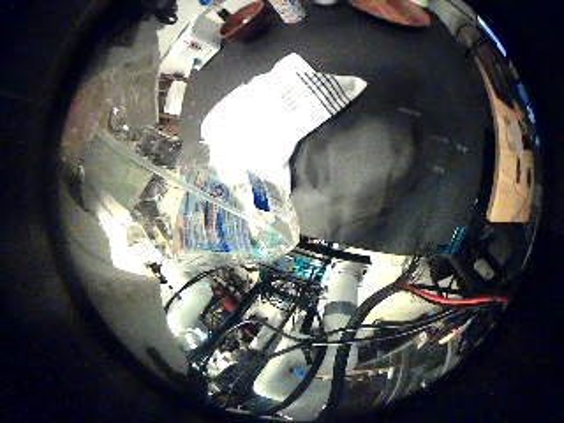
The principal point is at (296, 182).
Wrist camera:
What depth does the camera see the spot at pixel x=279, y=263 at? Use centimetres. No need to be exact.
About 45 centimetres.
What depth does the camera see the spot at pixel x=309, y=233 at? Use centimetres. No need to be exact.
About 31 centimetres.
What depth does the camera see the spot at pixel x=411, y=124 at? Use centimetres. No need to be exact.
About 21 centimetres.
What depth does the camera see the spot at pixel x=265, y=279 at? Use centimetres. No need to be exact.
About 57 centimetres.
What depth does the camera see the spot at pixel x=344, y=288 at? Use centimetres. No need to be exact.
About 31 centimetres.
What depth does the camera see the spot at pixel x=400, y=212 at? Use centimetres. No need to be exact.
About 23 centimetres.
